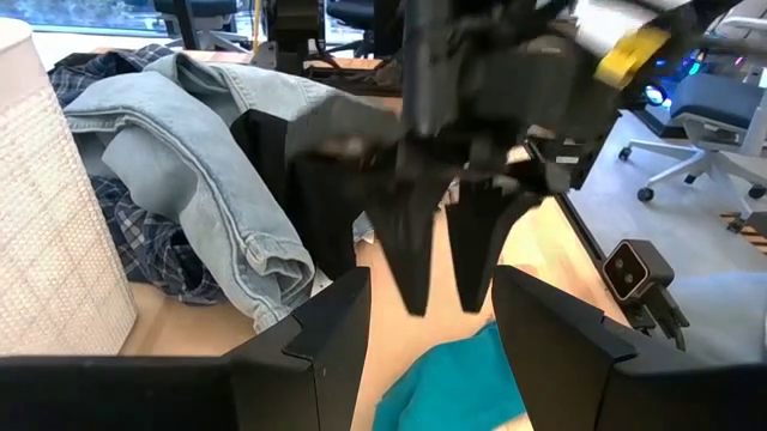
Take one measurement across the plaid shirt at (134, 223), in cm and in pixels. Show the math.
True span ≈ 12.6 cm
Opposite edges: (105, 178), (186, 302)
Span in the image = sqrt((186 - 105)^2 + (302 - 178)^2) = 148 px
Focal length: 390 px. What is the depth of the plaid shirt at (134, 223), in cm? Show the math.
Distance = focal length * true span / span in the image = 390 * 12.6 / 148 = 33.2 cm
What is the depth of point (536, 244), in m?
0.42
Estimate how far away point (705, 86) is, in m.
1.87
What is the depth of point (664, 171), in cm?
199.0
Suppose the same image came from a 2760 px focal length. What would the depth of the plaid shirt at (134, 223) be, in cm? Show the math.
Distance = focal length * true span / span in the image = 2760 * 12.6 / 148 = 235.0 cm
